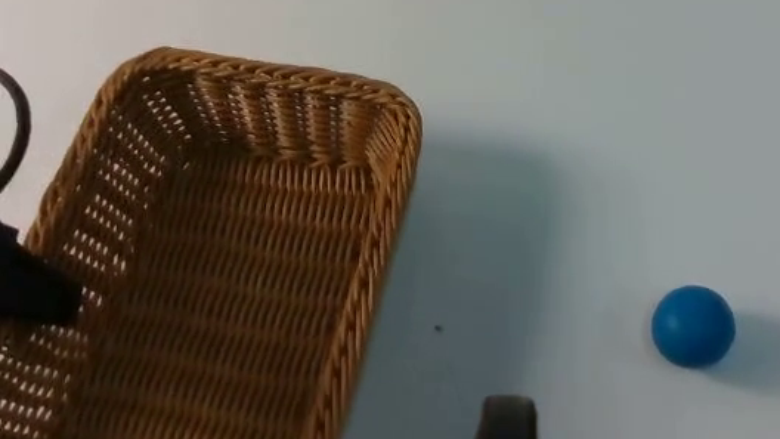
Input: In image coordinates, must the small blue ball move up or down to reach the wicker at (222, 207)?
Output: up
Input: Hey, quick question: would the small blue ball be too wide for the gripper if the fingers open to 30 mm? Reply YES or NO.
Output: YES
Input: which way does the small blue ball need to move to get to the wicker? left or right?
Output: left
